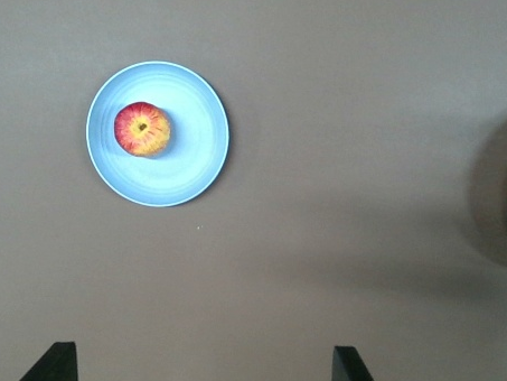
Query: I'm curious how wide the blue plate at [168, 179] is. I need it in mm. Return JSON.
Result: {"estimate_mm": 201}
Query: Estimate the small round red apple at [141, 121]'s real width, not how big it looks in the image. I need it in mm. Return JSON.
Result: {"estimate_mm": 71}
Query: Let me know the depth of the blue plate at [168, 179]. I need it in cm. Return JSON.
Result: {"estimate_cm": 63.0}
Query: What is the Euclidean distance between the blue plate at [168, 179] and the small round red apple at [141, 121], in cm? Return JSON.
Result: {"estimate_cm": 10.1}
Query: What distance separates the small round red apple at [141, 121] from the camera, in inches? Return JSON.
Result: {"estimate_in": 22.2}
